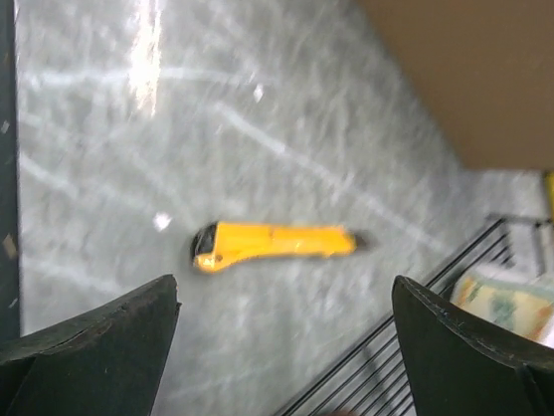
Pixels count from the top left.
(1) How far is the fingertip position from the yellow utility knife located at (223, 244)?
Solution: About 115 mm.
